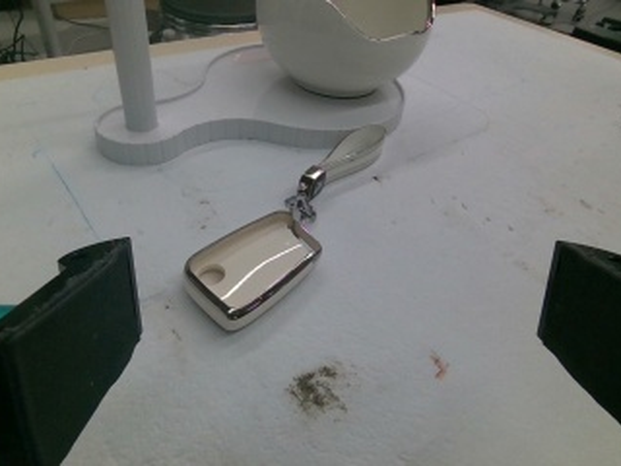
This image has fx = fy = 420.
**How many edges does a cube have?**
Twelve edges.

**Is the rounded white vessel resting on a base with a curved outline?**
Yes, it is.

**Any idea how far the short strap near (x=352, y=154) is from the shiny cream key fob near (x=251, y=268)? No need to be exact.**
12 centimetres

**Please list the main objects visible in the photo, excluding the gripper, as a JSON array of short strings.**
["key fob case with strap", "white rounded bowl-like container", "grey curved base", "upright post", "white tabletop"]

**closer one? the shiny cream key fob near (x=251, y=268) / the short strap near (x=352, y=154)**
The shiny cream key fob

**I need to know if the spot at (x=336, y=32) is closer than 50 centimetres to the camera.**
Yep

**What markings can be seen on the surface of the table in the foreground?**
The white surface bears a dark, speckled brownish smudge and a small reddish mark.

